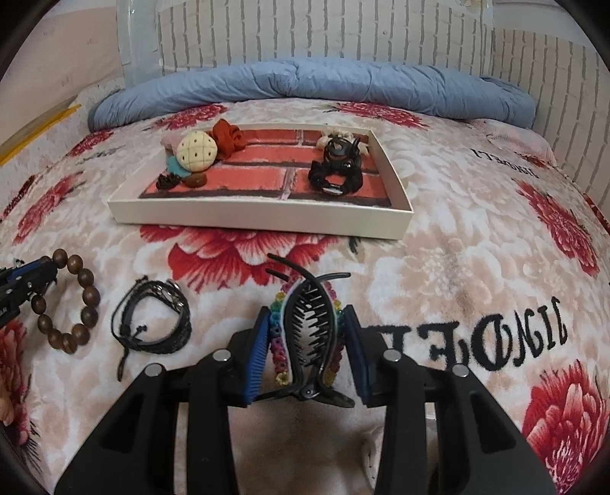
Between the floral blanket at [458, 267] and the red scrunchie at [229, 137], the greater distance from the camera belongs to the red scrunchie.
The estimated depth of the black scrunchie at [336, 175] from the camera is 289 millimetres.
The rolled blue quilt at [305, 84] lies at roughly 633 millimetres from the camera.
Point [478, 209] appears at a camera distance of 251 millimetres.
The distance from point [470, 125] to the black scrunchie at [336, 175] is 757 millimetres.
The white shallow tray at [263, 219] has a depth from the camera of 206 millimetres.
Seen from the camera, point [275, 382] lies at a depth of 121 millimetres.
